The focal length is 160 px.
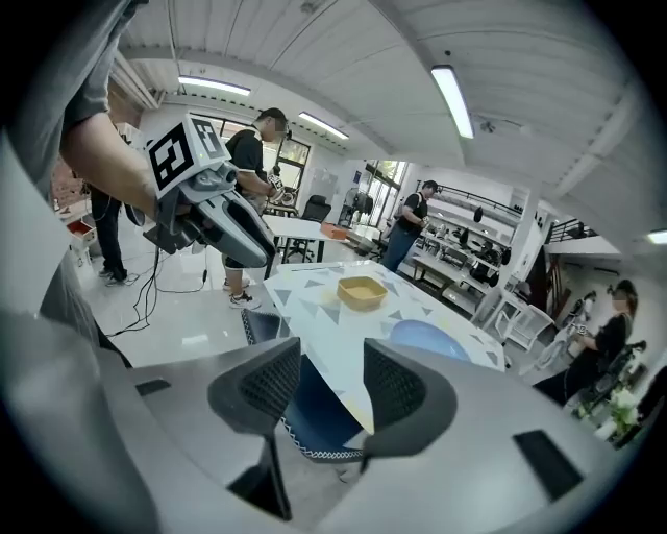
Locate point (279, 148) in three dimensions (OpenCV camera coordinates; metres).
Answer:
(-1.550, -3.208, 3.730)

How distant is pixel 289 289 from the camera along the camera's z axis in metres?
0.46

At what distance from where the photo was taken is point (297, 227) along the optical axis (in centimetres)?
136.6

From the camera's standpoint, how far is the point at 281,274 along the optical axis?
1.712 ft

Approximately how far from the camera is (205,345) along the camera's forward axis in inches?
33.22

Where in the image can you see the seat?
[313,408]

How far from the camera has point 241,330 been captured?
1086 millimetres

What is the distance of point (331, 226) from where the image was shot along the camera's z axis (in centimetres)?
143.3

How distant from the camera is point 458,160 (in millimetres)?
2451

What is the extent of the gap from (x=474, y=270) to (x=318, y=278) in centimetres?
368.8

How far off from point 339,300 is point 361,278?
139 millimetres

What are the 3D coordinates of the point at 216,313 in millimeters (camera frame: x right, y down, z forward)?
(-1019, 443, 1125)

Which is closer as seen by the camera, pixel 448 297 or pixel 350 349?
pixel 350 349

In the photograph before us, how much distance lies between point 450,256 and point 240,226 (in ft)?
13.21

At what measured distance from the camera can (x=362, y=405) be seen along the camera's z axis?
0.700 feet

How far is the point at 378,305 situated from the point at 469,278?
3.00 m

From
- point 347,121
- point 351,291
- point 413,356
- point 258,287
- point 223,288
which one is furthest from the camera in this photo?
point 347,121

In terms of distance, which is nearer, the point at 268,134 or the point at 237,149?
the point at 237,149
